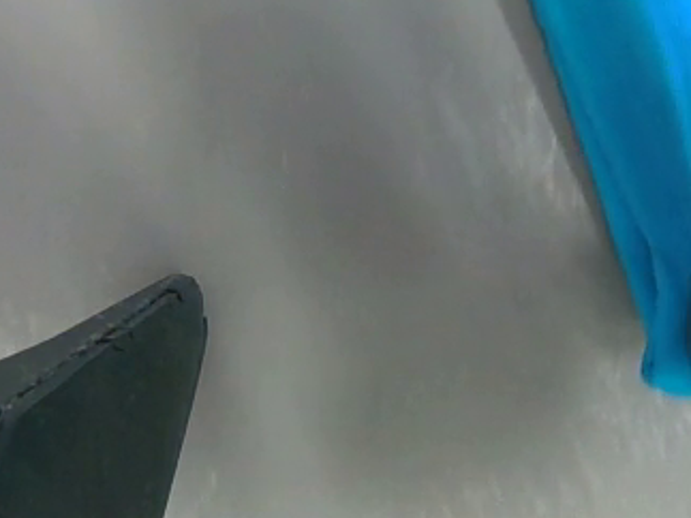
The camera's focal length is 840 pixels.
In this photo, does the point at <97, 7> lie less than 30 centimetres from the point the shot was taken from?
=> Yes.
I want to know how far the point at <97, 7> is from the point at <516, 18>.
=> 7.6 centimetres.
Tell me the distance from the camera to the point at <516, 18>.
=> 15.3 centimetres.
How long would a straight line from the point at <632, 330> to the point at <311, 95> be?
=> 7.9 centimetres.
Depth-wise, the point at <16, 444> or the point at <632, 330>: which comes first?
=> The point at <16, 444>.
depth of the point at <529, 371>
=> 16.5 centimetres.
